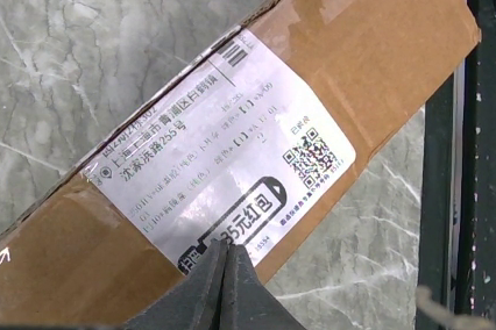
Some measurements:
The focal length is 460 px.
Operator: depth from camera for the white label at pixel (233,156)
[inches] Answer in a sentence.
Robot: It's about 6.0 in away.
Operator: Estimate the white label at pixel (233,156)'s real width, not how big it looks in the image. [inches] Answer in a sentence.
Robot: I'd say 3.0 in.
